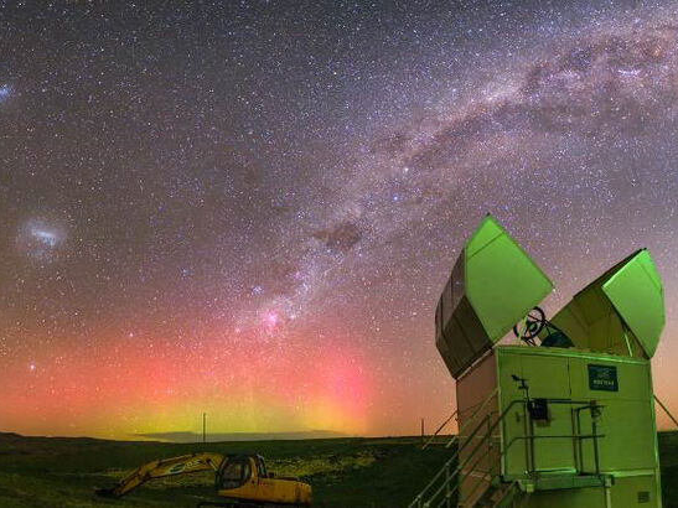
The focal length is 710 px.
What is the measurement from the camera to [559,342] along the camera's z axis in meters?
16.0

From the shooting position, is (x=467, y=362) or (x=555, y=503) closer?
(x=555, y=503)

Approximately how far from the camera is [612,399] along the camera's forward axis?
572 inches

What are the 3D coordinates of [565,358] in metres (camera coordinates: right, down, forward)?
(4.58, 2.11, 14.35)

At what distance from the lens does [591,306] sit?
17240 mm

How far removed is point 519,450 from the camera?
1361 cm

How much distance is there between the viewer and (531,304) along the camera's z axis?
46.3ft

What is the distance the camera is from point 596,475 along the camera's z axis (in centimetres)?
1381

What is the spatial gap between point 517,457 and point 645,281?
5048 mm

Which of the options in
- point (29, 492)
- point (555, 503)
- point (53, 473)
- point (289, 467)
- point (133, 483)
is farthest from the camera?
point (53, 473)

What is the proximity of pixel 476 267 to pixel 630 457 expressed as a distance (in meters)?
5.01

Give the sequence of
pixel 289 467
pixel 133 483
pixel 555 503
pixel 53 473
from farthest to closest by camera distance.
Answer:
pixel 53 473, pixel 289 467, pixel 133 483, pixel 555 503

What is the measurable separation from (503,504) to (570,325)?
6412mm

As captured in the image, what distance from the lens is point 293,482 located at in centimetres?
2413

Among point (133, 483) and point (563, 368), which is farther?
point (133, 483)

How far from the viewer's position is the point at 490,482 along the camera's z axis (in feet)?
45.6

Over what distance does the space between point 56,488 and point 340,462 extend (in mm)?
27627

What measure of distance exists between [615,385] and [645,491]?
217 centimetres

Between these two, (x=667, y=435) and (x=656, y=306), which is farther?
(x=667, y=435)

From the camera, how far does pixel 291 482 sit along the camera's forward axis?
2408 cm

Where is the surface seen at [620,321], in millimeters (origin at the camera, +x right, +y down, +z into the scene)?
(6143, 1477, 15537)

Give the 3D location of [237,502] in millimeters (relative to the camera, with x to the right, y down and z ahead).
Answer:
(-3466, 8485, 24213)

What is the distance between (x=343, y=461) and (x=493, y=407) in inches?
2065
